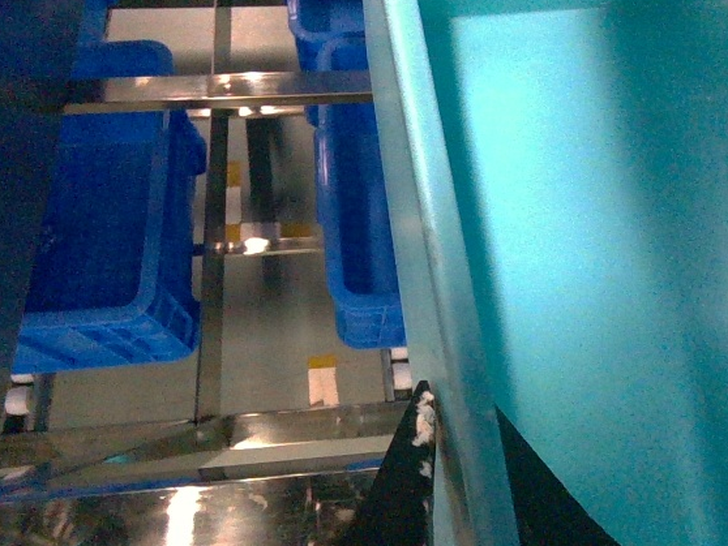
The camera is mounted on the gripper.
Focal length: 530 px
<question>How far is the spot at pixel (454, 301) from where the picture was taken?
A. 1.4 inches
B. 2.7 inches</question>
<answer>B</answer>
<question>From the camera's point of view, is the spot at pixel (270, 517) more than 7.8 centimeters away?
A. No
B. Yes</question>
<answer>B</answer>
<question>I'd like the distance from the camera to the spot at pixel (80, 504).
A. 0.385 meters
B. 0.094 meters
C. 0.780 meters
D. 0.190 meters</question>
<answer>D</answer>
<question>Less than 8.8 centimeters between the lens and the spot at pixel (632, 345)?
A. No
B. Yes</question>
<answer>A</answer>
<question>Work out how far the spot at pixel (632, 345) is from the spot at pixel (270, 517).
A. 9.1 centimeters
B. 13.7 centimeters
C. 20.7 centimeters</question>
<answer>B</answer>
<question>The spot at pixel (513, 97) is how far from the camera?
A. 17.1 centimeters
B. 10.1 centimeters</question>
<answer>A</answer>
